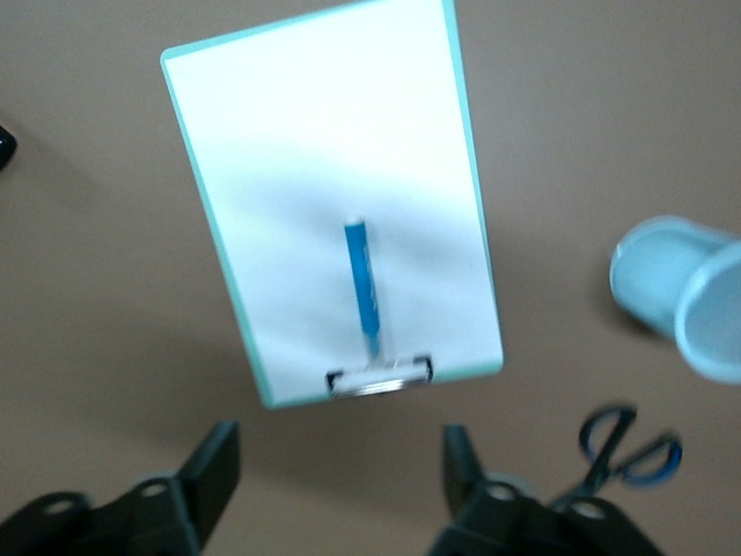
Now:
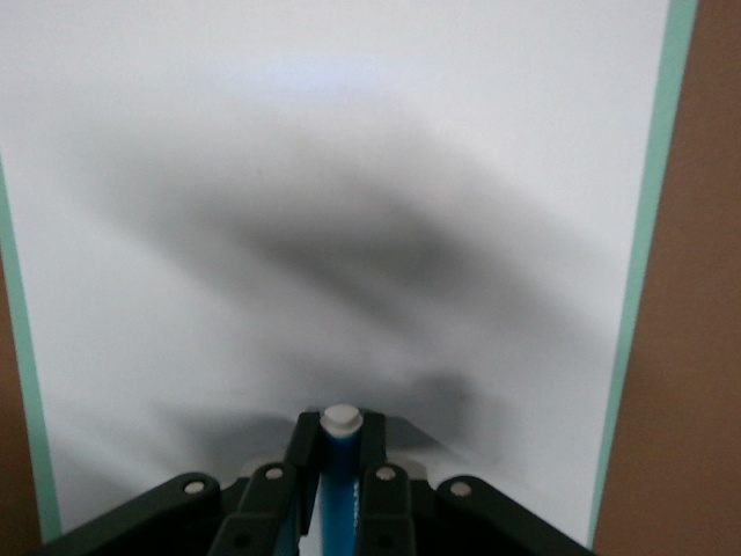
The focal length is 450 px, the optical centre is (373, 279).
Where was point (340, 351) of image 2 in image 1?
[348, 187]
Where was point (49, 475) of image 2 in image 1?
[235, 283]
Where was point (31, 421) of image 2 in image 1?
[222, 258]
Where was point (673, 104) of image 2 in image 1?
[456, 41]
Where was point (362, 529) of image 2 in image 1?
on the gripper
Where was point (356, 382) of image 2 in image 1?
[358, 200]
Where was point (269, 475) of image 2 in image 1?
on the gripper
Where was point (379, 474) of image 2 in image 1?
on the gripper
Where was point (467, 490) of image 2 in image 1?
on the gripper
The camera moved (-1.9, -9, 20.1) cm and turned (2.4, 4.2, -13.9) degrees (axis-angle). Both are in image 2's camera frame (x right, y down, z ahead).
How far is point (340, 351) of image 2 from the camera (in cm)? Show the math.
In image 1: (348, 187)
Lens distortion: small
With the camera's turn undone = (348, 187) rotated by (-2.4, -4.2, 13.9) degrees = (336, 199)
Shift in y = 199 - 351 = -152 px
Pixels from centre = 199 - 279 = -80 px
Depth = (focal length * move down - pixels from centre * move ahead) / shift = (450 * (-9) - (-80) * 20.1) / (-152) = (-4050 - (-1608)) / (-152) = -2442 / (-152) = 16.1 cm
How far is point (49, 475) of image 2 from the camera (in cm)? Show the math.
In image 1: (235, 283)
Lens distortion: small
With the camera's turn undone = (235, 283) rotated by (-2.4, -4.2, 13.9) degrees = (199, 264)
Shift in y = 264 - 475 = -211 px
Pixels from centre = 264 - 279 = -15 px
Depth = (focal length * move down - pixels from centre * move ahead) / shift = (450 * (-9) - (-15) * 20.1) / (-211) = (-4050 - (-301.5)) / (-211) = -3748.5 / (-211) = 17.8 cm
